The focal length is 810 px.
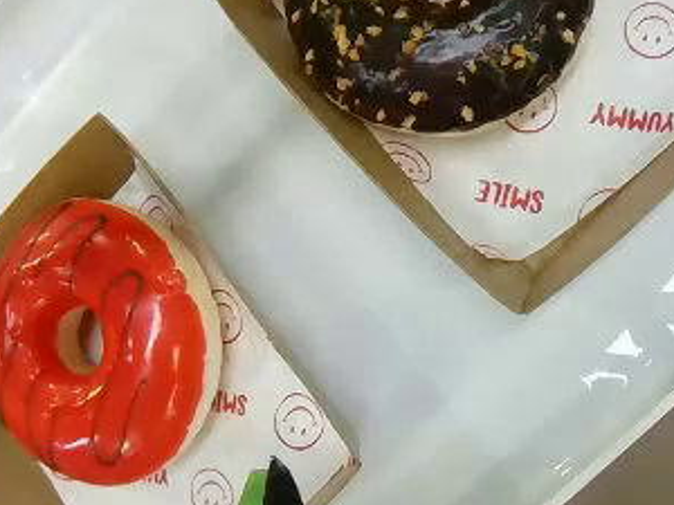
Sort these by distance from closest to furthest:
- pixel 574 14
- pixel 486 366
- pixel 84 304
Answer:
pixel 574 14
pixel 486 366
pixel 84 304

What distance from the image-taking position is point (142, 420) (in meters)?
0.248

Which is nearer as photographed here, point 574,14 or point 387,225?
point 574,14

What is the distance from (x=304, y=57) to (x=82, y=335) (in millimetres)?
122

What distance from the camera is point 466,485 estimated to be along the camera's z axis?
235 millimetres

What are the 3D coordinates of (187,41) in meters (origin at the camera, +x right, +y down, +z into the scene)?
(-0.053, -0.073, 0.275)

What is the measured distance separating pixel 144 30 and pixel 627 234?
0.595 feet

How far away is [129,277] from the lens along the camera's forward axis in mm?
246

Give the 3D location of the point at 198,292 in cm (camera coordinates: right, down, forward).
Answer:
(-4.3, 1.3, 25.1)

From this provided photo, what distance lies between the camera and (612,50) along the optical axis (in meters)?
0.223

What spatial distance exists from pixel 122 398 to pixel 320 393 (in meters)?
0.062

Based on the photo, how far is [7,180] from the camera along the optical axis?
0.982 feet

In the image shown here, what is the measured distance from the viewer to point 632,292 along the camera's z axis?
0.223 m

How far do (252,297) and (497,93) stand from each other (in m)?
0.103

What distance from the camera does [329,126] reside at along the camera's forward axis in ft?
0.748

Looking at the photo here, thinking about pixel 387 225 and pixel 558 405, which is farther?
pixel 387 225

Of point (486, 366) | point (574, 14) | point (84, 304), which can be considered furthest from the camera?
point (84, 304)

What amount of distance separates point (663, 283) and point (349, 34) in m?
0.114

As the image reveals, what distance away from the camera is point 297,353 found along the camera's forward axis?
25.6 centimetres

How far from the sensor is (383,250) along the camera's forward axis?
24.8 cm

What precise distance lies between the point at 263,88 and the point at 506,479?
145 mm

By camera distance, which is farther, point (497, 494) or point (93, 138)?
point (93, 138)

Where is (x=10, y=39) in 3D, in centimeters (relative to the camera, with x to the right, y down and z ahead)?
(-13.7, -8.5, 31.1)
